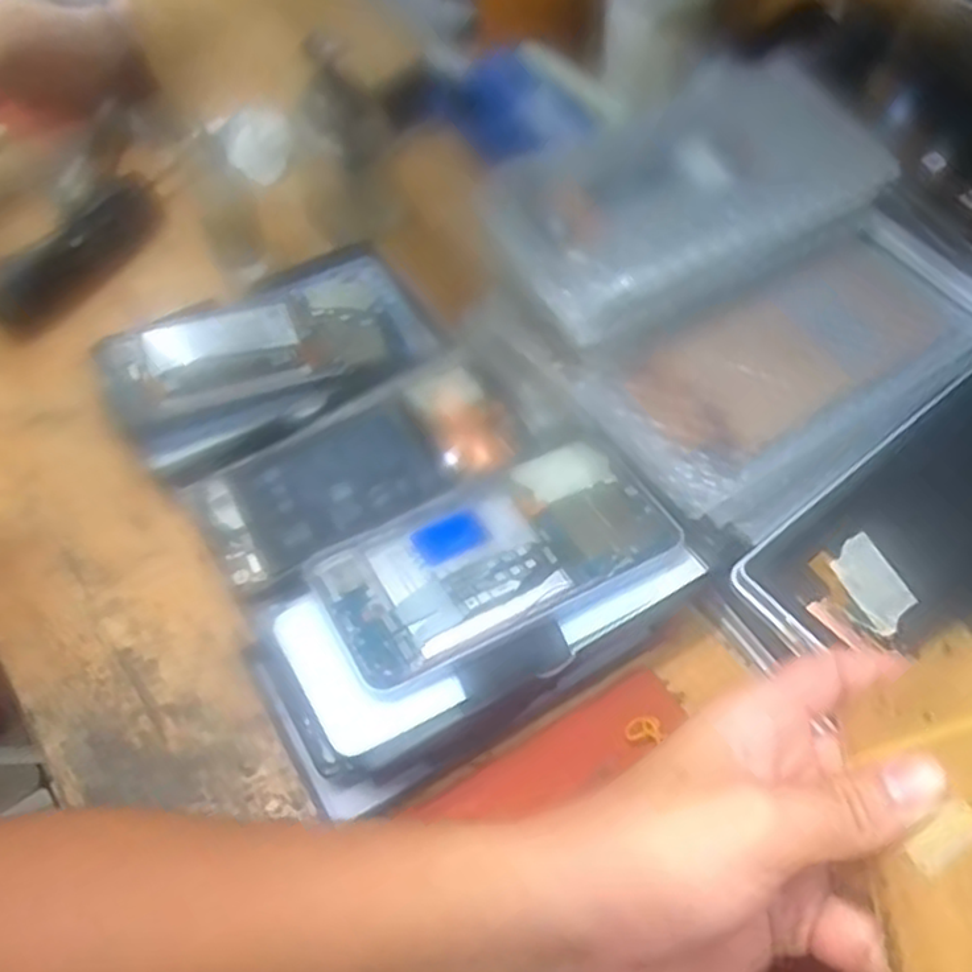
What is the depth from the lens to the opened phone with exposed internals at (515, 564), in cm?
39.0
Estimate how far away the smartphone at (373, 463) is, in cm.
43.6
